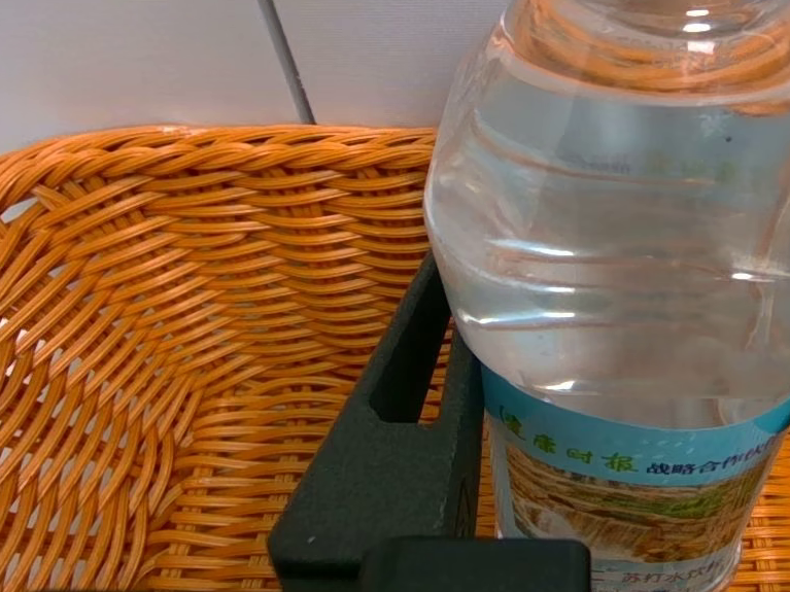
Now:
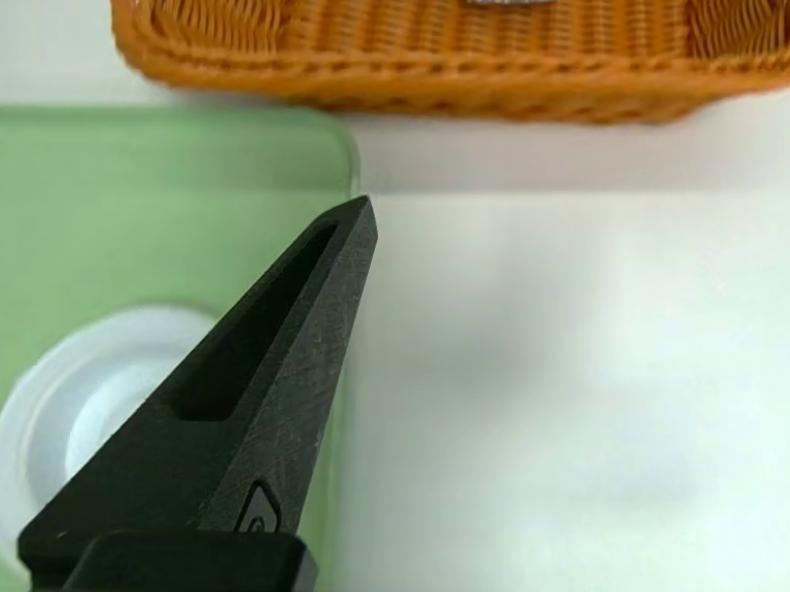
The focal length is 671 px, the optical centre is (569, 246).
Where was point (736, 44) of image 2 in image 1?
out of view
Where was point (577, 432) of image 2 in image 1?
out of view
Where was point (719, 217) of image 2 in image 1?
out of view
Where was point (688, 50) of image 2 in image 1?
out of view
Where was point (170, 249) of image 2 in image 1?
out of view
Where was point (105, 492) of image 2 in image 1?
on the gripper
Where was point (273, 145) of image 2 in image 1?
out of view
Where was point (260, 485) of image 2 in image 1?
on the gripper
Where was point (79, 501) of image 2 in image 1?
on the gripper
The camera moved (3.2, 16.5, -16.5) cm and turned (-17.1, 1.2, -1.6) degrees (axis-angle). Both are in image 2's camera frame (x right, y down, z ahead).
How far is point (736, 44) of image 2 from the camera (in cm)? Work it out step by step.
Match in image 1: out of view, so can't triangulate
Depth by eye ≈ 33.4 cm
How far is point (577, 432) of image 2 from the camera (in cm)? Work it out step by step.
Match in image 1: out of view, so can't triangulate
Depth by eye ≈ 30.4 cm
